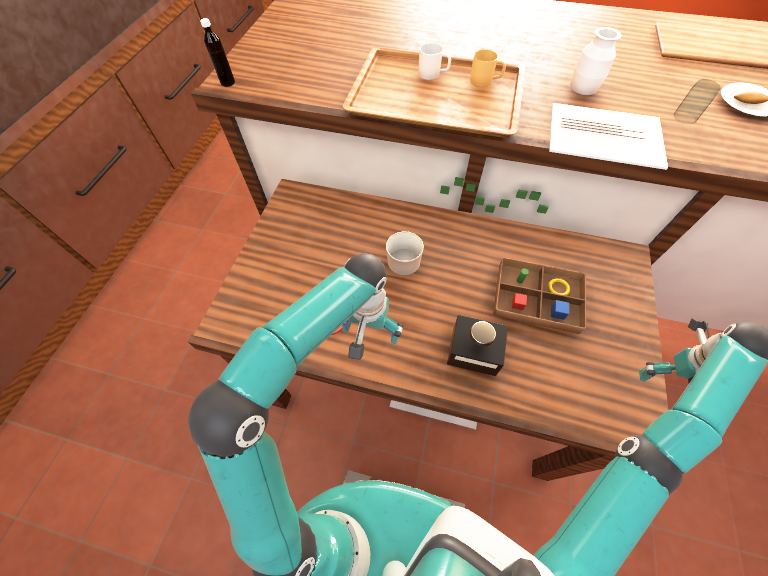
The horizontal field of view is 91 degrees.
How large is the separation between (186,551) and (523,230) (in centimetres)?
185.7

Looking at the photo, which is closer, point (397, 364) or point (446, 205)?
point (397, 364)

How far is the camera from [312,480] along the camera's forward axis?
1703mm

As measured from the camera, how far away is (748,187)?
1.196 meters

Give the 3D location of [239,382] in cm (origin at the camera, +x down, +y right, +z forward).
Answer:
(11.4, -17.4, 45.7)

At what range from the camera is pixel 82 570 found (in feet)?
5.070

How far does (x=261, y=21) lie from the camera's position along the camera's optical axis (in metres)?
1.728

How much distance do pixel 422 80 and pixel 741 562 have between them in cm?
229.9

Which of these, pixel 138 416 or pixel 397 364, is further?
pixel 138 416

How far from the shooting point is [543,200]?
153.4 centimetres

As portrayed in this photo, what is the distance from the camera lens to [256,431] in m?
0.461

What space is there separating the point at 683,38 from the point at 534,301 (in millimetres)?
1373

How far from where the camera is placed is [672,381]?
190.9cm

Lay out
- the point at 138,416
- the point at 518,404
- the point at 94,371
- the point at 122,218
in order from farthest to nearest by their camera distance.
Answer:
1. the point at 122,218
2. the point at 94,371
3. the point at 138,416
4. the point at 518,404

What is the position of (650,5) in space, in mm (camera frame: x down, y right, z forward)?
(-2790, 2632, 3750)

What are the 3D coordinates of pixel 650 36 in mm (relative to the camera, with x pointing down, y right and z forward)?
(-1069, 1133, 1614)

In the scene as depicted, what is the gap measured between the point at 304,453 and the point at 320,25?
6.388ft

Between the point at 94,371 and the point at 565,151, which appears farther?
the point at 94,371

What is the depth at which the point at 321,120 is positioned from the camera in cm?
139.8

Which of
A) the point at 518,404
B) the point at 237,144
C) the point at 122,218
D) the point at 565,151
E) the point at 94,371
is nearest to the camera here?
the point at 518,404

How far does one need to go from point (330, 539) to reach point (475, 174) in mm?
1275

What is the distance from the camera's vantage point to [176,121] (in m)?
2.503

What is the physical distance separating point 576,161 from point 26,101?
2.262 metres
